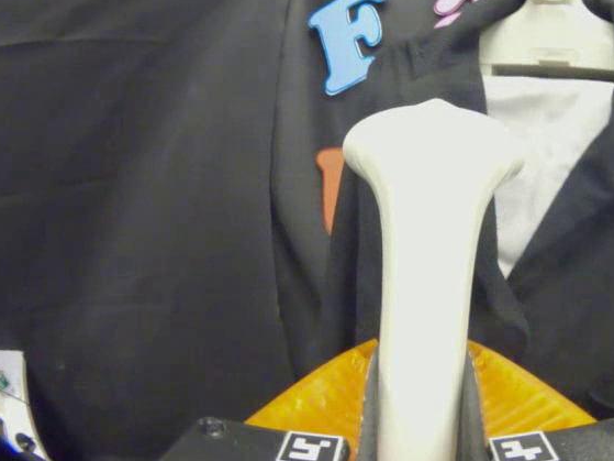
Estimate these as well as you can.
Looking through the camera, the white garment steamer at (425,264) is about twelve centimetres away.
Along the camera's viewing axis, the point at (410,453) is nine centimetres out.
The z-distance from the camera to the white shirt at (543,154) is twenty-two centimetres.
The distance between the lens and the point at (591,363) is nineteen centimetres.
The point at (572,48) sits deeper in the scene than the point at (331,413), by ten centimetres.
